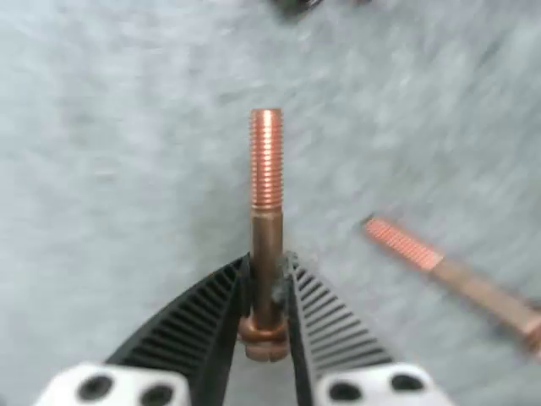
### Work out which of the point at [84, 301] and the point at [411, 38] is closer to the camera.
The point at [411, 38].

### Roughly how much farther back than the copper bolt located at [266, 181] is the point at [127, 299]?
14.2 cm.

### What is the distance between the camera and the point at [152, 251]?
23.2 cm.

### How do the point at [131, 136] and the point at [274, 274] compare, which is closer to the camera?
The point at [274, 274].

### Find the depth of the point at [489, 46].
11.9 cm.

